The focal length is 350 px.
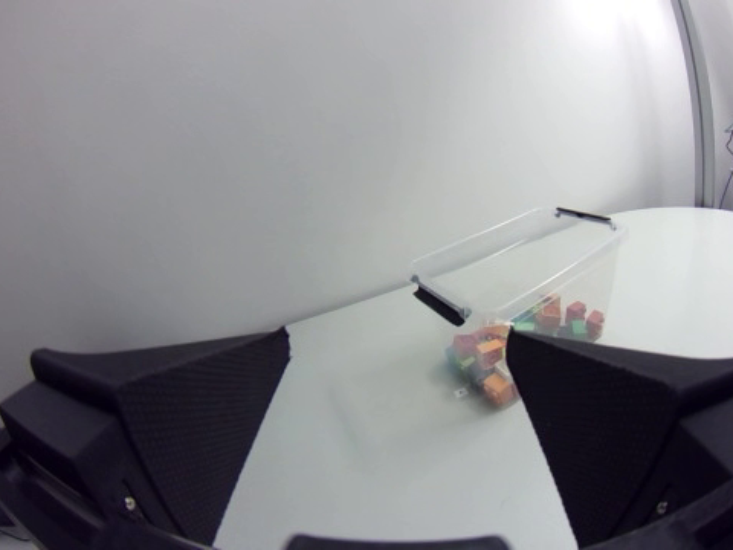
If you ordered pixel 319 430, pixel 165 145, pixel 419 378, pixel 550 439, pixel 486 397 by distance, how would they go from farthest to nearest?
pixel 165 145 > pixel 419 378 > pixel 319 430 > pixel 486 397 > pixel 550 439

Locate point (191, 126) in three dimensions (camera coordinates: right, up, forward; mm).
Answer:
(-372, 299, 608)

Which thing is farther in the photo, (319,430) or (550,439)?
(319,430)

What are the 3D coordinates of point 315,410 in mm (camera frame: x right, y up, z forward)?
(-82, -212, 511)

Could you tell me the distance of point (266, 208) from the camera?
0.70 metres

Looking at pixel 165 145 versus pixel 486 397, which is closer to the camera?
pixel 486 397

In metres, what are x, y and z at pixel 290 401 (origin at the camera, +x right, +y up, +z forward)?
(-0.128, -0.211, 0.543)

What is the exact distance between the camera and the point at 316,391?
1.810ft

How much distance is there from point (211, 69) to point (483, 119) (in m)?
0.61

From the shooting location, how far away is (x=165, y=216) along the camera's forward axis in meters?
0.67

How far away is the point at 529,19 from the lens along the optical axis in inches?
24.41

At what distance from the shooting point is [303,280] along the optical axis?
0.78 m

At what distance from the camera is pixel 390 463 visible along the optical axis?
385mm

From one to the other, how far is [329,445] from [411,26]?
79.9 cm

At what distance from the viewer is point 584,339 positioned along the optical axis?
16.84 inches

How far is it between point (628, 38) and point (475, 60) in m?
0.62

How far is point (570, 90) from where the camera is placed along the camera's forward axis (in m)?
0.71

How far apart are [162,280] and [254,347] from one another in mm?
768

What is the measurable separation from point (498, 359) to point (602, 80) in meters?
0.90

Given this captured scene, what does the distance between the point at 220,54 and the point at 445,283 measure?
62.7 cm

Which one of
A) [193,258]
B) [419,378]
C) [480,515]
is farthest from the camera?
[193,258]

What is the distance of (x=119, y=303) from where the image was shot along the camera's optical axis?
0.71 meters

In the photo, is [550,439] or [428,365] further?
[428,365]
